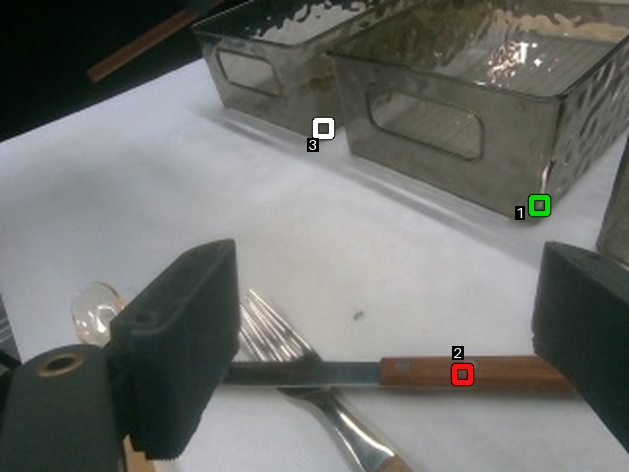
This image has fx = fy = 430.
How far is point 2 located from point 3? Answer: 22.9 centimetres.
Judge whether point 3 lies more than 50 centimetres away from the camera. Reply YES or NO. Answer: NO.
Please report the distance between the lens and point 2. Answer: 16.6 centimetres.
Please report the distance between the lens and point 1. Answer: 21.9 centimetres.
